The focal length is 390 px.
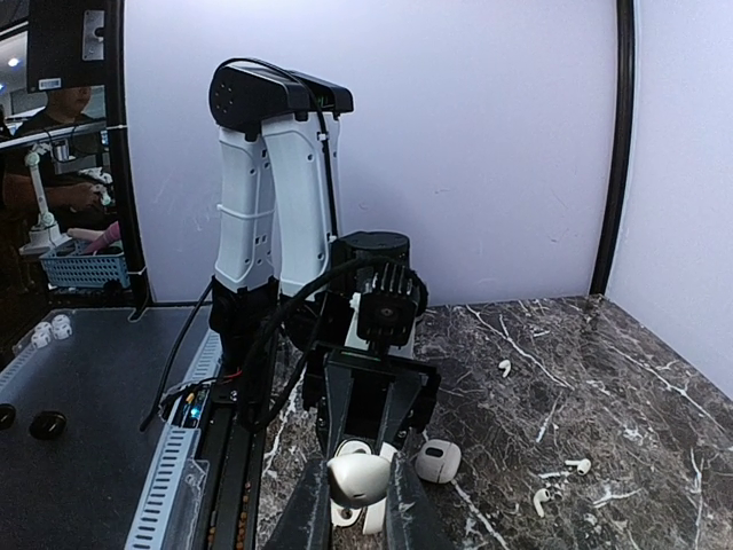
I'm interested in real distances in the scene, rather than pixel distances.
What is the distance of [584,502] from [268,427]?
371 mm

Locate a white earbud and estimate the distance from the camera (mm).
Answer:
(360, 474), 82 mm

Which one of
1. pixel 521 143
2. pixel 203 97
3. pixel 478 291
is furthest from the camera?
pixel 478 291

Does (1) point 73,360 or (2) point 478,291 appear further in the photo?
(2) point 478,291

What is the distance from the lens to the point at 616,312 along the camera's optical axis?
69.8 cm

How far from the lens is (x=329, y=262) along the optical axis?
14.59 inches

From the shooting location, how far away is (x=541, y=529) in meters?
0.297

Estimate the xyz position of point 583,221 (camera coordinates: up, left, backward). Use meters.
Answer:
(0.122, -0.510, -0.774)

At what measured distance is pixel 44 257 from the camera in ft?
2.553

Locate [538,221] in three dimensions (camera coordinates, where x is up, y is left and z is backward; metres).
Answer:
(0.115, -0.386, -0.763)

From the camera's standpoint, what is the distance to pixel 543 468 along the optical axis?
370 millimetres

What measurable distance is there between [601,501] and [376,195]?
59.6cm

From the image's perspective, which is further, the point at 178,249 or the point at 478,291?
the point at 478,291

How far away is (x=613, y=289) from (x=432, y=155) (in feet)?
1.748

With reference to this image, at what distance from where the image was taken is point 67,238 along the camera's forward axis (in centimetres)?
89.6

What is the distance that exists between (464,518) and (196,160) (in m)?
0.670

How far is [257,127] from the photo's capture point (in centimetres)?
36.4

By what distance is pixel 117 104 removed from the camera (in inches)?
22.18
